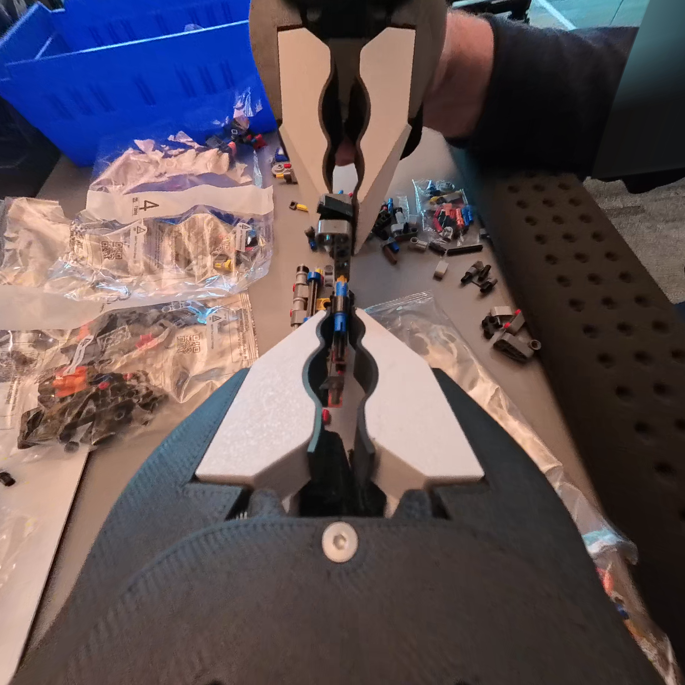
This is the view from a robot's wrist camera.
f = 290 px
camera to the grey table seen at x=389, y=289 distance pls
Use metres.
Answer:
0.249 m
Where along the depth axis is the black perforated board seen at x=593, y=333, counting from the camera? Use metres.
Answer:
0.196 m
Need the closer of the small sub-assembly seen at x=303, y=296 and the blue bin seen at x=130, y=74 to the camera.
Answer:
The small sub-assembly
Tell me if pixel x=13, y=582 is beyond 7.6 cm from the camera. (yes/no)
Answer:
Yes
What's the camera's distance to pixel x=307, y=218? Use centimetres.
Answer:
29.8 cm
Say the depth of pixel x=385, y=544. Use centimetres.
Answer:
4.9 cm
